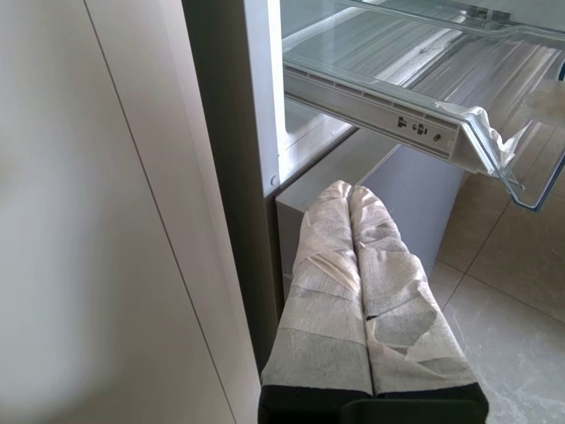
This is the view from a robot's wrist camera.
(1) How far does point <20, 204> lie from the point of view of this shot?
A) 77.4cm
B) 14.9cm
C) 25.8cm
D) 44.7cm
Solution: C) 25.8cm
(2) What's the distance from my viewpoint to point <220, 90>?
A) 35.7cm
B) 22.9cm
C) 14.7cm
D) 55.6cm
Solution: A) 35.7cm
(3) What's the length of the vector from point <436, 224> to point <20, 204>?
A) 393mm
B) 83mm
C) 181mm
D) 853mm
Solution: D) 853mm
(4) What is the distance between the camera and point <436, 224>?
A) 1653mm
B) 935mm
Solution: B) 935mm
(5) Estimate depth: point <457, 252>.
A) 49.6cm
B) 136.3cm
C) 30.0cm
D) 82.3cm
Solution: B) 136.3cm
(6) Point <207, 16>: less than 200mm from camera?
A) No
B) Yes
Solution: A) No
